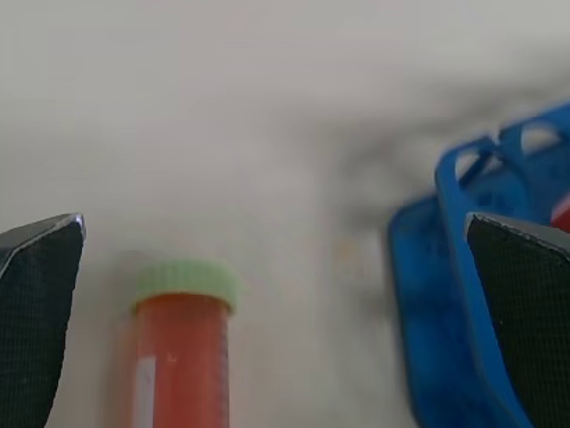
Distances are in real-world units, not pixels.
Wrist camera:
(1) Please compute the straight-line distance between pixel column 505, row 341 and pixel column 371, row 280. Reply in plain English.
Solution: Pixel column 371, row 280 lies at a distance from pixel column 505, row 341 of about 12.2 cm.
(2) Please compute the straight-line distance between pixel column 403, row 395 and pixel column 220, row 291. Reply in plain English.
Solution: Pixel column 220, row 291 lies at a distance from pixel column 403, row 395 of about 7.8 cm.
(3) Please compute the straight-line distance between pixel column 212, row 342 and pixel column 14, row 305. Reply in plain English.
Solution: Pixel column 14, row 305 lies at a distance from pixel column 212, row 342 of about 9.2 cm.
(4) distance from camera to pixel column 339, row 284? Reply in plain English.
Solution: Relative to the camera, pixel column 339, row 284 sits at a depth of 20.7 cm.
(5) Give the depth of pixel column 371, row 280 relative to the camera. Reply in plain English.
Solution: The estimated depth of pixel column 371, row 280 from the camera is 21.3 cm.
